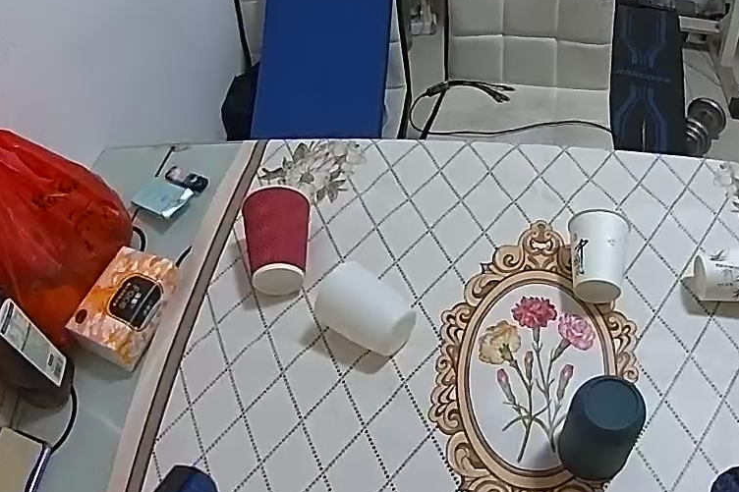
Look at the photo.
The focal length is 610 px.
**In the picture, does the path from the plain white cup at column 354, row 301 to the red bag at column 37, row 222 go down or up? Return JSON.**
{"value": "up"}

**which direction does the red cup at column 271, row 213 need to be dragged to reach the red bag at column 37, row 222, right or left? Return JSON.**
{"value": "left"}

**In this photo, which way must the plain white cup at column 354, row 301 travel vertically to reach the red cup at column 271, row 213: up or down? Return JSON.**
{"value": "up"}

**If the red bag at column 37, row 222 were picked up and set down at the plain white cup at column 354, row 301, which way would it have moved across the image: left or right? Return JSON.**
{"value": "right"}

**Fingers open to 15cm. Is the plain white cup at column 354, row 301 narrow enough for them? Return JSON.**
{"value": true}

